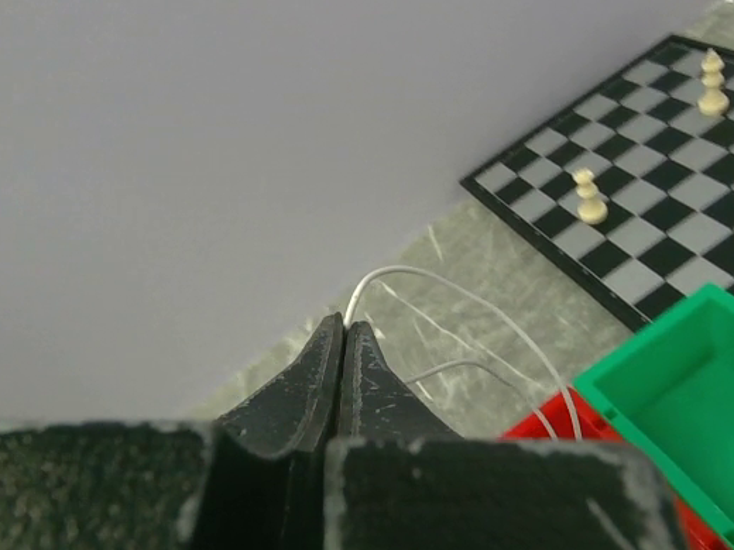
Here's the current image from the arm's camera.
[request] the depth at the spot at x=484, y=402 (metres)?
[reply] Approximately 0.486 m.
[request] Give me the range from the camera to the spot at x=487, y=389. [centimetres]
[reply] 49.2 cm from the camera.
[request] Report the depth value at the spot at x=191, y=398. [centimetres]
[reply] It's roughly 65.2 cm from the lens.
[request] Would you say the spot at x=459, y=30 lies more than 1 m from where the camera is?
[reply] nope
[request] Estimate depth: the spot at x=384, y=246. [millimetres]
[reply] I'd estimate 656 mm.
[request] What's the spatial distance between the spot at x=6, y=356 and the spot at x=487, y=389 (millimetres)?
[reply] 458 mm or so.
